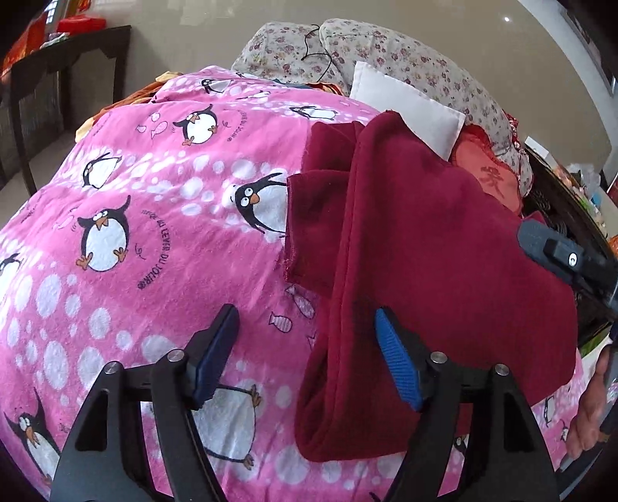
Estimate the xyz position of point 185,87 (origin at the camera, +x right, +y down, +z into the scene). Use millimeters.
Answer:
(-194, -266, 282)

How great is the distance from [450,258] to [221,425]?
16.4cm

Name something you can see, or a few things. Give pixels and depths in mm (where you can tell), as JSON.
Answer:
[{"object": "dark red fleece garment", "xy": [437, 255], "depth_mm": 136}, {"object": "dark cabinet", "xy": [572, 216]}]

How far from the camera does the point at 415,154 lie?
0.535 feet

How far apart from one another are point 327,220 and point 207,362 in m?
0.100

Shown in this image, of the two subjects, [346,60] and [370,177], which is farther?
[346,60]

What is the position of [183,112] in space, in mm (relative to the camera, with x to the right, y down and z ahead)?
(-119, -136, 181)

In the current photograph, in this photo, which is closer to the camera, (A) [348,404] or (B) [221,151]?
(A) [348,404]

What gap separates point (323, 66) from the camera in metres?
0.601

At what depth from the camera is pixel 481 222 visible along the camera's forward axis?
0.487 feet

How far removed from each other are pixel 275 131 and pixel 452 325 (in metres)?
0.188

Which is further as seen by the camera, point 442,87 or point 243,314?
point 442,87

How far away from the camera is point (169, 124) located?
177mm

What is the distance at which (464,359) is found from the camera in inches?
4.24

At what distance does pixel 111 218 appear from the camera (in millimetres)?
107

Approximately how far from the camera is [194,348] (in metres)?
0.077

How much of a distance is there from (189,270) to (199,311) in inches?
0.90

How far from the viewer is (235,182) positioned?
0.159 m
